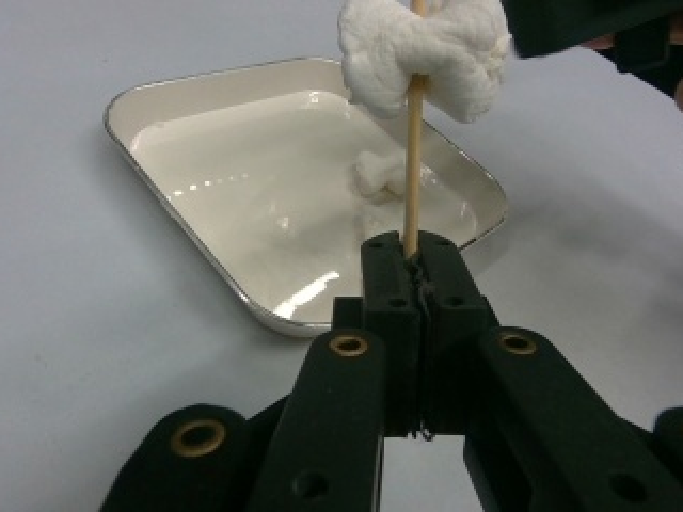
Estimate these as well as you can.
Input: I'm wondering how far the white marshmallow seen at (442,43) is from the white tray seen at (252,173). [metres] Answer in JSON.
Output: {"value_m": 0.137}
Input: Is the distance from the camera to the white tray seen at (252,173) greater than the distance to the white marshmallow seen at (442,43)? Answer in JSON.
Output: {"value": true}
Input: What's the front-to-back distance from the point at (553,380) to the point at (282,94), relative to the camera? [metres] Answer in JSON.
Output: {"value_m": 0.203}
